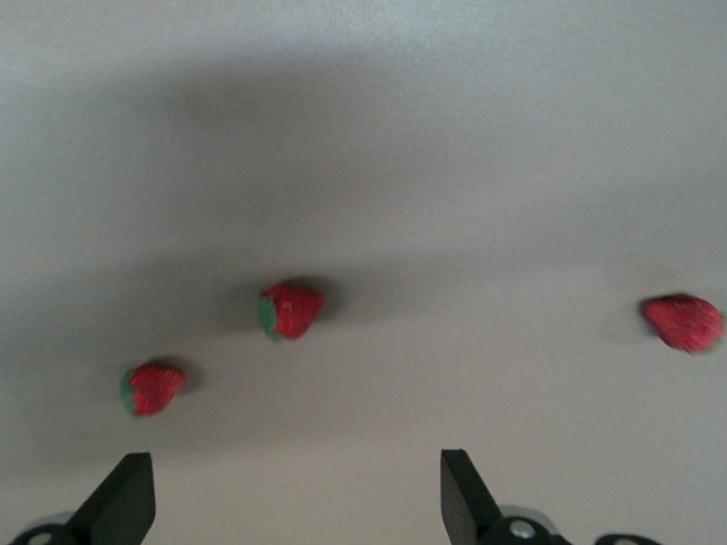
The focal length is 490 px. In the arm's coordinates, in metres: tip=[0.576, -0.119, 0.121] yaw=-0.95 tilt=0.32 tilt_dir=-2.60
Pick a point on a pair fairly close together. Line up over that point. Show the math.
Pair fairly close together: at (152, 389)
Spot straight below the gripper: (314, 297)
Gap right in the picture ≈ -0.098 m
Gap up in the picture ≈ -0.056 m
Picture right, in the arm's axes = (cos(yaw), sin(yaw)) = (cos(-0.95), sin(-0.95)) = (0.582, -0.813)
Picture up, in the arm's axes = (-sin(yaw), cos(yaw)) = (0.813, 0.582)
Move = gap right * picture right + gap up * picture up = -0.098 * (0.582, -0.813) + (-0.056) * (0.813, 0.582) = (-0.103, 0.047) m
Target = tip + move = (0.576, -0.119) + (-0.103, 0.047) = (0.473, -0.072) m
Distance to move = sqrt((-0.103)^2 + 0.047^2) = 0.113 m
Lined up to begin with (within 0.02 m)? 0.113 >= 0.02, so no
